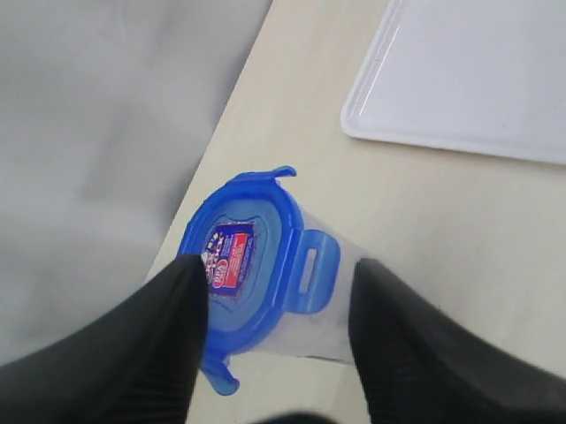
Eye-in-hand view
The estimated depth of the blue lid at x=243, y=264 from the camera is 196mm.
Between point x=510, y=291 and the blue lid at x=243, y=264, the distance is 184mm.
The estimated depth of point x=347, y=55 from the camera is 476mm.
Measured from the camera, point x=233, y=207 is 219mm away.
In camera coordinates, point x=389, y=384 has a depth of 87mm.
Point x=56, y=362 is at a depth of 64mm.
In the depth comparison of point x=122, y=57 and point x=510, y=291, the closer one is point x=510, y=291.
